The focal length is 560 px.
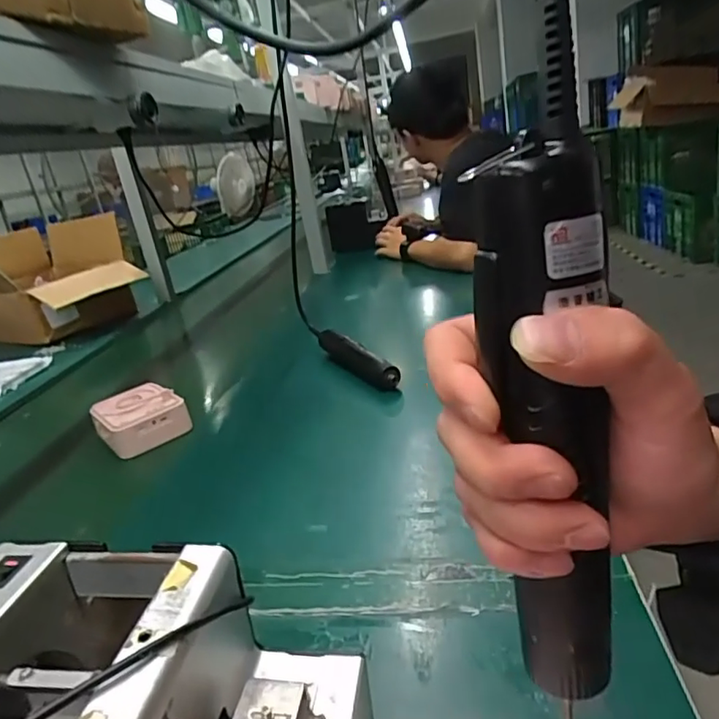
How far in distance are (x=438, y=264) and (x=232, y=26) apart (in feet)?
2.396

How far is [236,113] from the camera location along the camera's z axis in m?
0.966

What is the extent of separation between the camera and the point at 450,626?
379 mm

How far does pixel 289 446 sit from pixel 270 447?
0.026 m

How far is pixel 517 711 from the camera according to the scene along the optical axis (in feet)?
1.053

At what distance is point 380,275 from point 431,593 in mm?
1046

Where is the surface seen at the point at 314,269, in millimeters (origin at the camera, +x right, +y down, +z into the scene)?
(-131, -261, 1641)

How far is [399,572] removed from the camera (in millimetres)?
433

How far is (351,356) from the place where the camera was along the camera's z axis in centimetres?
78.4

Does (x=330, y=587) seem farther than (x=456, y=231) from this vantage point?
No

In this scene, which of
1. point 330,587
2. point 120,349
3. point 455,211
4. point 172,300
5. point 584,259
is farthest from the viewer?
point 172,300

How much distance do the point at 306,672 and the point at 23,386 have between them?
96.1 centimetres

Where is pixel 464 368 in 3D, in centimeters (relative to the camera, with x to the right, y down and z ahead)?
(3.5, 0.3, 19.1)

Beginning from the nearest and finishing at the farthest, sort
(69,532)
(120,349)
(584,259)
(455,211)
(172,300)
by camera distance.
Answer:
(584,259) → (69,532) → (120,349) → (455,211) → (172,300)

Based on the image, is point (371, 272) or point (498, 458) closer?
point (498, 458)

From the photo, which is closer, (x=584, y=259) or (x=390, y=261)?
(x=584, y=259)

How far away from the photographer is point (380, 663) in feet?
1.177

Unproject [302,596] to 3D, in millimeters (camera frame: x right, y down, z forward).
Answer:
(-43, 178, 422)

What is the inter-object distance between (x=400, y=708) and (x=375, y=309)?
0.993 meters

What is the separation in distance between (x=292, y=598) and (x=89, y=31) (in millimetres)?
571

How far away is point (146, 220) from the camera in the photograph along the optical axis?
1447 millimetres

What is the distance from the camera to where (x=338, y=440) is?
75.5 cm

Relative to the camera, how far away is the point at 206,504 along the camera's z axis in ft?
2.571
